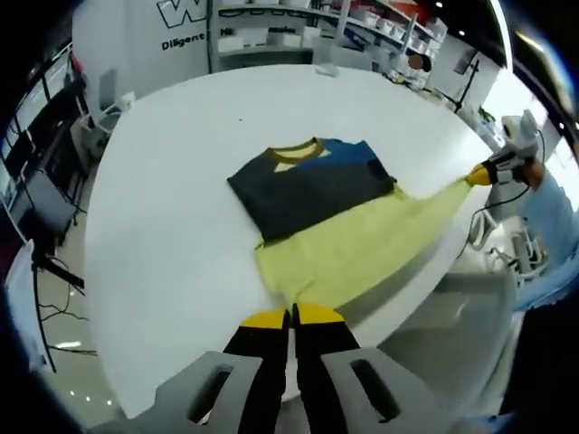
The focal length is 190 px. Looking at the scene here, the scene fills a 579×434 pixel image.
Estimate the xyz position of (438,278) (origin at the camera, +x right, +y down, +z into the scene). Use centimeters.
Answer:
(29.1, 12.5, 28.7)

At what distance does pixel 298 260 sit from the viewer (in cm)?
28.5

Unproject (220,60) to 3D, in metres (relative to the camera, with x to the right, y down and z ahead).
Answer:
(-0.896, -1.931, 1.652)

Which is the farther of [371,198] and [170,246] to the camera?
[371,198]

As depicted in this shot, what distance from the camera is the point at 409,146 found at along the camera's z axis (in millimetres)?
516

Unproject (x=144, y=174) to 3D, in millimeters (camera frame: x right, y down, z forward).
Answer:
(-347, -97, 342)

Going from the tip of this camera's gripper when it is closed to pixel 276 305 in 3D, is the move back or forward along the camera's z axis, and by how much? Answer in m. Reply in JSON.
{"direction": "forward", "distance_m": 0.125}

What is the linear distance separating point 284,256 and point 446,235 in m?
0.380

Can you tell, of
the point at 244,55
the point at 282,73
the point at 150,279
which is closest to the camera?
the point at 150,279

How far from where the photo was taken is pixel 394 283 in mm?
280

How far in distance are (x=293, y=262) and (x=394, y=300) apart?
183mm

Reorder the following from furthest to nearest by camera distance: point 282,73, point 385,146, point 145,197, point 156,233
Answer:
point 282,73 → point 385,146 → point 145,197 → point 156,233

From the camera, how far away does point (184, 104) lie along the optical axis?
52.3 cm

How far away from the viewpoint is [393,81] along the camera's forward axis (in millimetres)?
1036

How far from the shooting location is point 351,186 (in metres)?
0.373

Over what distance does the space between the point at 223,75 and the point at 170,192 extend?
74.5 cm

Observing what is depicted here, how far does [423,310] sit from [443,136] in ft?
2.795

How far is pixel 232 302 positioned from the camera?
0.797ft

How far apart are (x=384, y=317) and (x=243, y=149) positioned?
1.418 feet

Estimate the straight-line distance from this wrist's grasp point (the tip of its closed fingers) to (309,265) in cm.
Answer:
16.2

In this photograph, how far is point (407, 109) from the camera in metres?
0.726

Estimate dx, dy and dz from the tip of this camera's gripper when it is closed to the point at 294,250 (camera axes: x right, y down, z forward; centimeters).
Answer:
(0.5, 0.3, 16.9)

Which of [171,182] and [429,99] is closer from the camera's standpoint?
[171,182]

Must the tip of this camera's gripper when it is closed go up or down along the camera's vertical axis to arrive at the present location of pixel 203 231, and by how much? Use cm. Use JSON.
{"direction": "up", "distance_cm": 2.5}

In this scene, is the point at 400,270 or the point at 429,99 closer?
the point at 400,270

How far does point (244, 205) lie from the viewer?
0.322 metres

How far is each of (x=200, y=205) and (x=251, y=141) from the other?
201 mm
